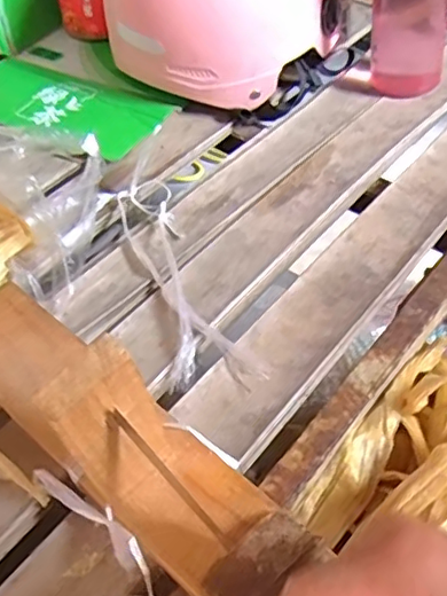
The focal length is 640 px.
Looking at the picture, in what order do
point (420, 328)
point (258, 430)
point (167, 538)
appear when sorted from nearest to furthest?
point (167, 538), point (258, 430), point (420, 328)

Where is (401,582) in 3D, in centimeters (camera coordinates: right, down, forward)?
(5.9, 9.4, 21.3)

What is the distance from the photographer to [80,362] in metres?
0.281

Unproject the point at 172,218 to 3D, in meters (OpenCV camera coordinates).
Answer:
(-0.040, -0.063, 0.505)

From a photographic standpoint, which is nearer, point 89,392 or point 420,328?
point 89,392

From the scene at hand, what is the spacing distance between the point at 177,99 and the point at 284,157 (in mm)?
124

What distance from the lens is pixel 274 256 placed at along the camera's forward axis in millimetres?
476

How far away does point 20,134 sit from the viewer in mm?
422

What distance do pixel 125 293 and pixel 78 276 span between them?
0.036m

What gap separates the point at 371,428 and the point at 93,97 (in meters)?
0.411

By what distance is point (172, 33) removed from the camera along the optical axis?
546mm

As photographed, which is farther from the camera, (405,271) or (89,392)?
(405,271)

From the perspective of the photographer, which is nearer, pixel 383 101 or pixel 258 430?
pixel 258 430

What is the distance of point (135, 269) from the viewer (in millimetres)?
482

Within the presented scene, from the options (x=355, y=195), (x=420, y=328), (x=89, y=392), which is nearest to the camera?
(x=89, y=392)

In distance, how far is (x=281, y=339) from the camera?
0.432 meters

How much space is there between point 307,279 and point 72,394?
0.234 m

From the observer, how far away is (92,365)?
10.92 inches

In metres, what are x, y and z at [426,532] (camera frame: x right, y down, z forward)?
(0.071, 0.082, 0.224)

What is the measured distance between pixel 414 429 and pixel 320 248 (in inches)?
27.22

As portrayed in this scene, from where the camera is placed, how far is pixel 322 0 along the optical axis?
1.889 ft

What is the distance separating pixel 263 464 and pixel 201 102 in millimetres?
328

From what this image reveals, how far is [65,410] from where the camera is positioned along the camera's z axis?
268 millimetres
